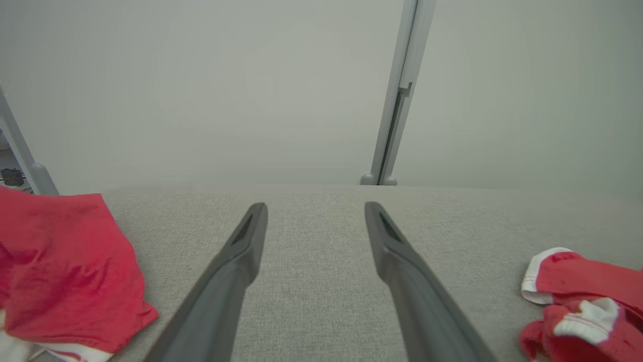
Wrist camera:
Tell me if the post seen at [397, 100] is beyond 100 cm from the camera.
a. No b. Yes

a. No

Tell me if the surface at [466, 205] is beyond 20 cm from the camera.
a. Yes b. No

a. Yes

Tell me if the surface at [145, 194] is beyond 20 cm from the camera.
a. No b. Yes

b. Yes

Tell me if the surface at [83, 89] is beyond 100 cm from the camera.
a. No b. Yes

a. No

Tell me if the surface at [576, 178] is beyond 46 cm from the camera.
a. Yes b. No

a. Yes

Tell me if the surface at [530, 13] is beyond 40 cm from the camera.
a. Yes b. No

a. Yes

